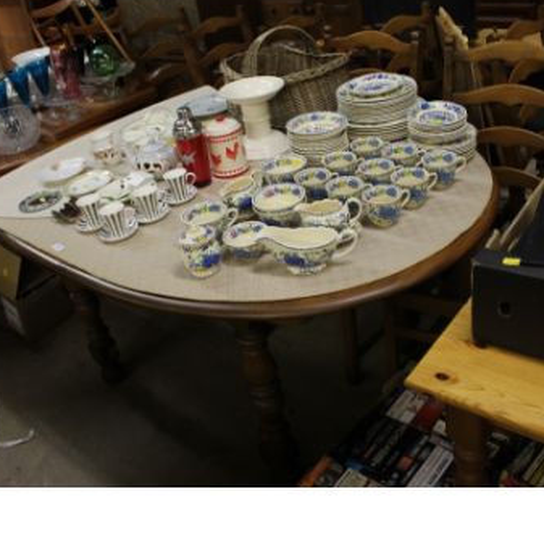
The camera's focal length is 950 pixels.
* **the wicker basket with handle at column 292, row 70 observed depth:** 3.12m.
